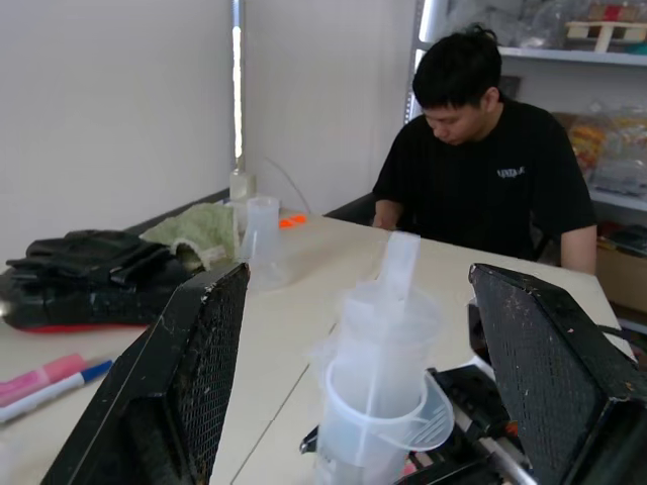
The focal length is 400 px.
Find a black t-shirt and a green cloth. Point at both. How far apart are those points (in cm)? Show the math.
Black t-shirt: pixel (495, 197), depth ~ 101.5 cm
Green cloth: pixel (200, 236), depth ~ 62.9 cm
Gap in the image plane ~ 64.8 cm
Depth gap = 101.5 - 62.9 = 38.6 cm
Total distance = sqrt(gap in the image plane**2 + depth gap**2) = sqrt(64.8**2 + 38.6**2) = 75.4 cm
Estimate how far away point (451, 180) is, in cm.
104.8
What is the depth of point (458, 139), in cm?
94.9
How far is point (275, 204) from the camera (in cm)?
59.9
